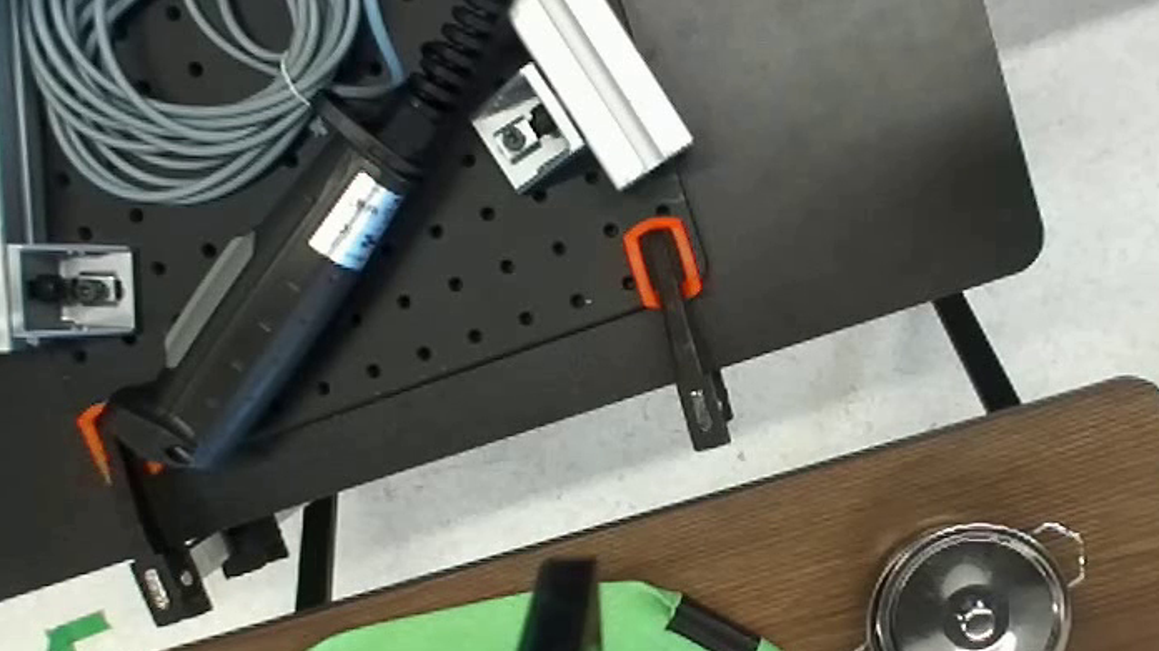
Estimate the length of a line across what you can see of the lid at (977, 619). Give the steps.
Actual size: about 10.2 cm
Edge pixels: (871, 619), (1069, 619)
Size in the image = 1069 - 871 = 198 px
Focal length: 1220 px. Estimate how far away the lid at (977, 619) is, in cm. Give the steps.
Depth = focal length * actual size / size in the image = 1220 * 10.2 / 198 = 62.8 cm
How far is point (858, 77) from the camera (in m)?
0.58
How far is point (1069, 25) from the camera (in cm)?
124.1
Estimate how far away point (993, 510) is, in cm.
64.4
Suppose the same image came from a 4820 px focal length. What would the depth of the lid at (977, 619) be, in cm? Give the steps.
Depth = focal length * actual size / size in the image = 4820 * 10.2 / 198 = 248.3 cm
